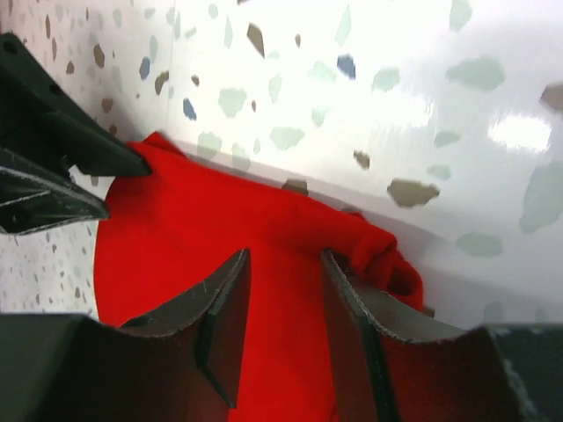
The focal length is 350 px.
I'd like the distance from the camera to the red cloth near column 193, row 237. Use millimetres. Leave out the unit.
=> 212
I'd like the distance from the camera to point column 365, row 367. Use millimetres. Leave out the unit.
=> 67
I'd like the distance from the camera to point column 535, row 69. Use millimetres. Leave out the unit.
=> 102
